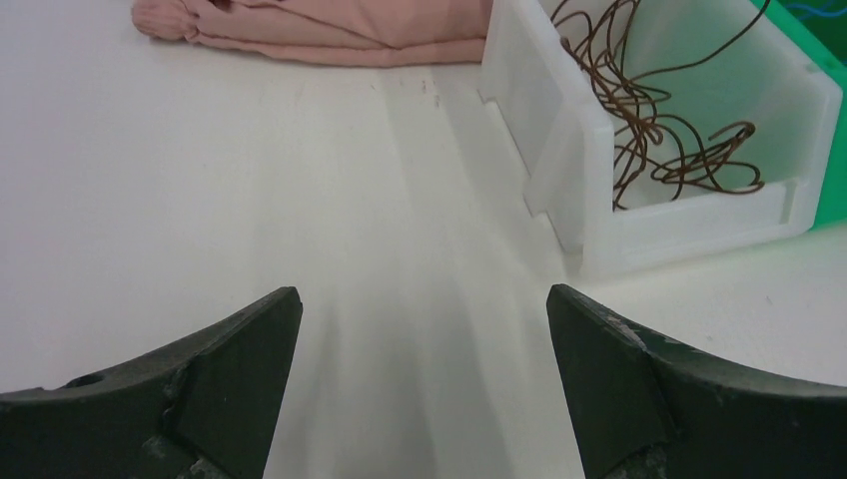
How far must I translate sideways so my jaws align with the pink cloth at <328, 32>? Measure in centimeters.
Roughly 6.2cm left for the pink cloth at <328, 32>.
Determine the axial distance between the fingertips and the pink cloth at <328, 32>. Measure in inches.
Roughly 7.7in ahead of the tips.
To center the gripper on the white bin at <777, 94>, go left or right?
Hmm, right.
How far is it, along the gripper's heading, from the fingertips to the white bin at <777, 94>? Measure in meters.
Estimated 0.099m.
